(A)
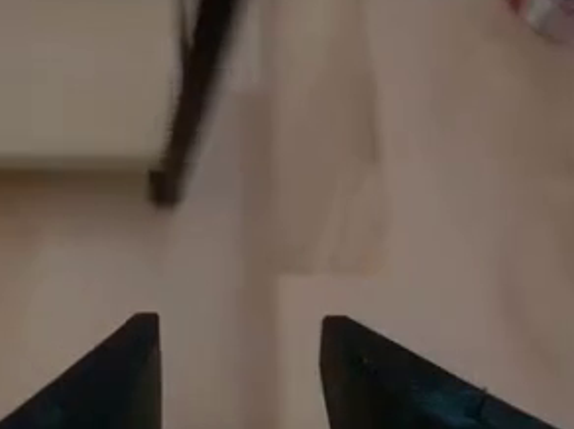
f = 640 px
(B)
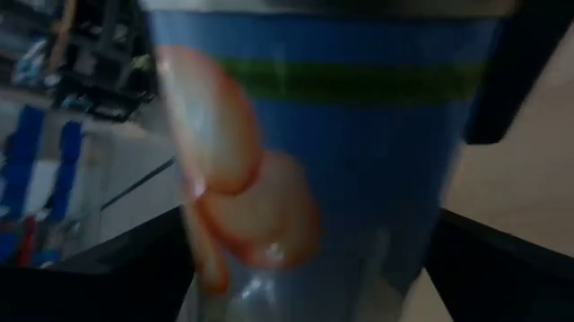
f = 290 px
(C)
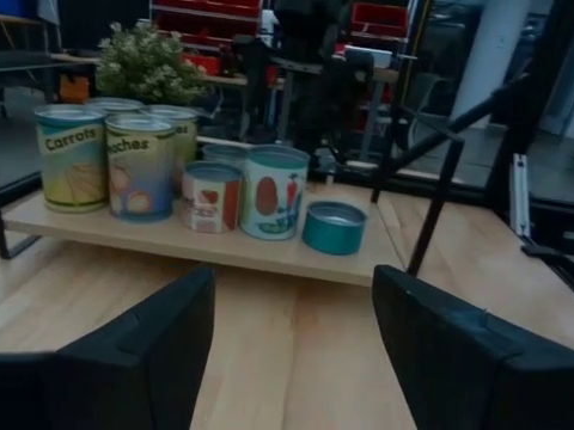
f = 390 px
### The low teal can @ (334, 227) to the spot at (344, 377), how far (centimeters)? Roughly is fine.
14 cm.

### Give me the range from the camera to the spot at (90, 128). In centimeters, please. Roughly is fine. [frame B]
416 cm.

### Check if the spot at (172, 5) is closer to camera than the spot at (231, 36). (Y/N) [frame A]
N.

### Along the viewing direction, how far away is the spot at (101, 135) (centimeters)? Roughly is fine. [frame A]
20 cm.

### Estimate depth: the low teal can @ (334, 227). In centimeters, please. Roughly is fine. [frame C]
38 cm.

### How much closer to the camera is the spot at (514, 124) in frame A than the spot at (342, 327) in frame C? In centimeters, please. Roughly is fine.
6 cm.

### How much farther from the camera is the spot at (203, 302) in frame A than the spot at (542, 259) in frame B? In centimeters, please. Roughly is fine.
17 cm.

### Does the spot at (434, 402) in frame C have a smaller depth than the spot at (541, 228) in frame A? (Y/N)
Y.

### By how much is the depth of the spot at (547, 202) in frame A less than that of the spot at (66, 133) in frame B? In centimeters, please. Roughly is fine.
349 cm.

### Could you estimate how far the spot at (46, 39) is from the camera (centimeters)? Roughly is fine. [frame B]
280 cm.

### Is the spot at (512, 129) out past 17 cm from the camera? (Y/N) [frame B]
Y.

